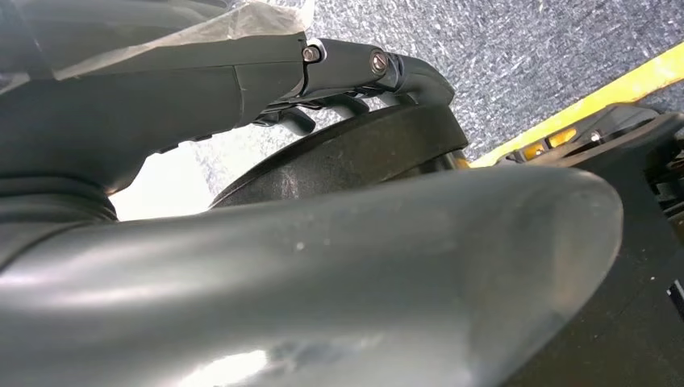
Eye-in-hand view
The camera sees the spot at pixel (631, 85) at a depth of 58.4cm.
Straight-line distance, the spot at pixel (632, 32) to the spot at pixel (623, 44): 2.0cm.
The estimated depth of the spot at pixel (655, 85) from the camera is 56.4cm.
The straight-line distance between the spot at pixel (655, 85) and the spot at pixel (631, 85) is 2.9cm.
The spot at pixel (623, 44) lies at roughly 58.5cm from the camera.
From where the picture was taken, the spot at pixel (632, 32) is about 57.3cm away.
